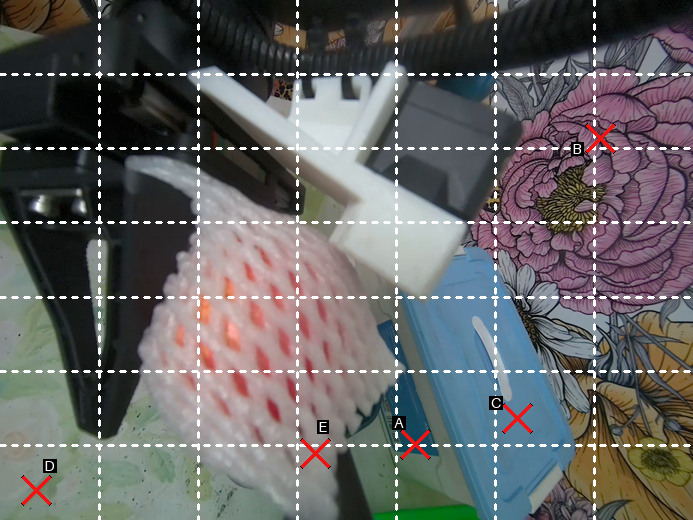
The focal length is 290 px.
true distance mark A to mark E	431mm
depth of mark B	483mm
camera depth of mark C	414mm
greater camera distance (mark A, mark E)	mark A
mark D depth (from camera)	259mm
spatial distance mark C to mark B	415mm
